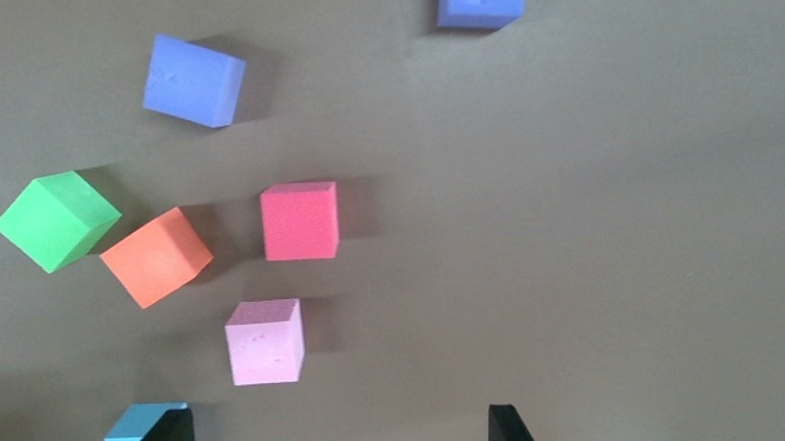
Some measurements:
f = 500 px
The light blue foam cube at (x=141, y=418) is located 44.0 centimetres from the end effector's fingertips.
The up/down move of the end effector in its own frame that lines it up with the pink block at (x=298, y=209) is 5.0 centimetres up.
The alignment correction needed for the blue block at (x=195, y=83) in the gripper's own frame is 13.2 centimetres to the left and 15.3 centimetres up.
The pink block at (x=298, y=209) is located 28.3 centimetres from the end effector's fingertips.
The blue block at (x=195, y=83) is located 32.9 centimetres from the end effector's fingertips.
